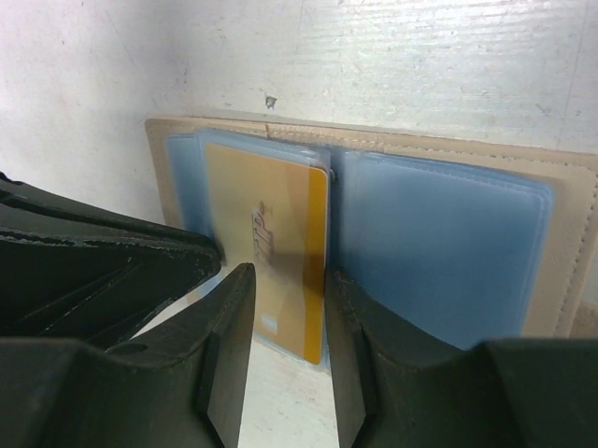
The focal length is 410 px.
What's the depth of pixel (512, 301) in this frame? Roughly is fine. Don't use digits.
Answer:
Five inches.
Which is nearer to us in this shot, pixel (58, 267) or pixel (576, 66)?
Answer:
Pixel (576, 66).
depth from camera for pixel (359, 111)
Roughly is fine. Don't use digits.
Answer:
Five inches.
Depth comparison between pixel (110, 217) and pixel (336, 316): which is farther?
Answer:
Pixel (110, 217).
